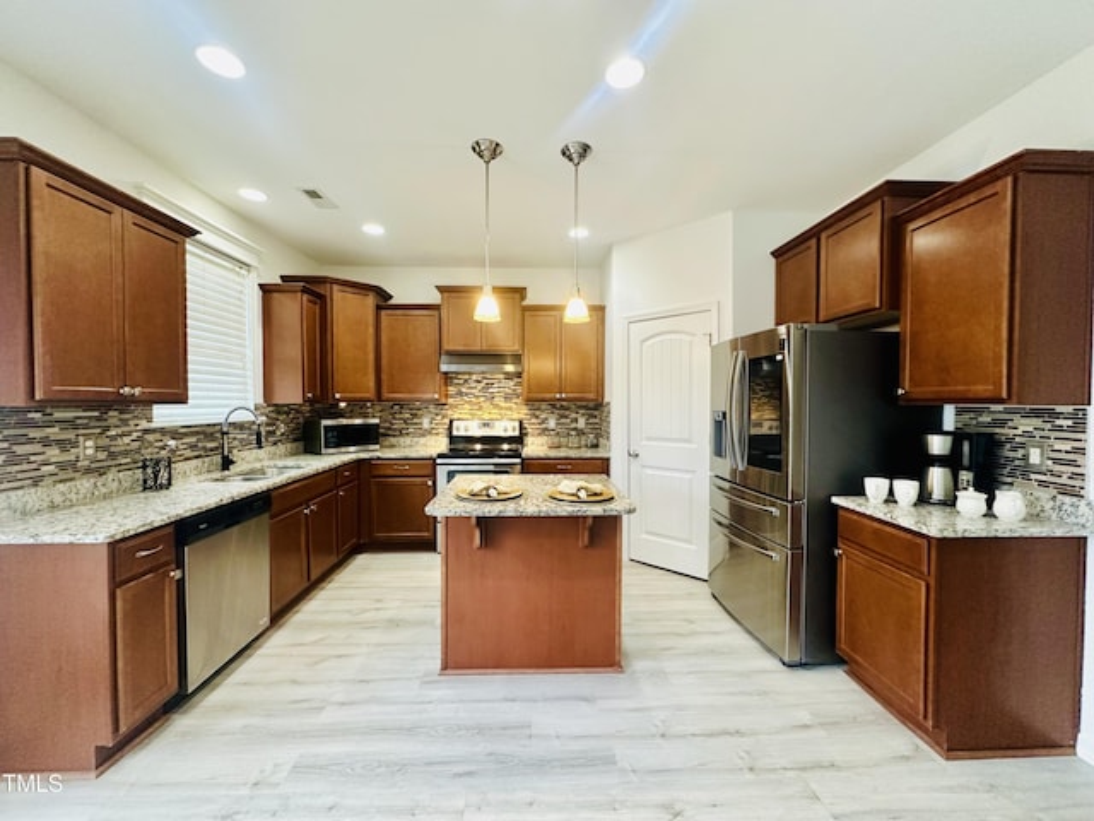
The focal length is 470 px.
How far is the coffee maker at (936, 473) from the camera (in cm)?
220.1
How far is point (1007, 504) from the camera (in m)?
1.90
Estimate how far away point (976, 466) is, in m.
2.18
